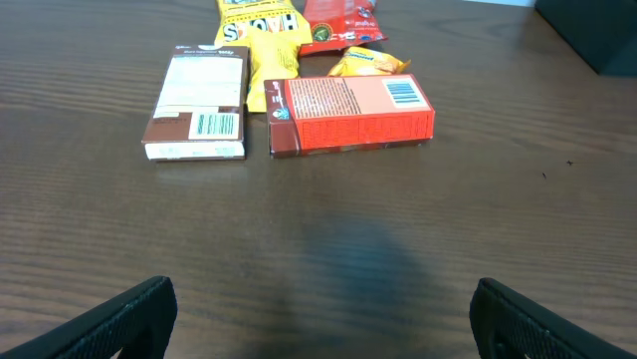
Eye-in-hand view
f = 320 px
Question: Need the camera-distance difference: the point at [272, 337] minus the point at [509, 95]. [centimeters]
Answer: -17.7 centimetres.

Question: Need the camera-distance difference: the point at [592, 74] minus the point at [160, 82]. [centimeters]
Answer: 8.0 centimetres.

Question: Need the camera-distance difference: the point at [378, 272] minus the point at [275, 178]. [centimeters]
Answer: -4.4 centimetres.

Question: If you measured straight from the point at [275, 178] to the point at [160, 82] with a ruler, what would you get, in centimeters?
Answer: 17.6 centimetres.

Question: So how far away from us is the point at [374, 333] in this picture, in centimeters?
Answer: 19.8 centimetres.

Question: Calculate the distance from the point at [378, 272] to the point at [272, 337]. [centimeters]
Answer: 8.1 centimetres.

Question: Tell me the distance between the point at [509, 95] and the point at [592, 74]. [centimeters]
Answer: 14.8 centimetres.

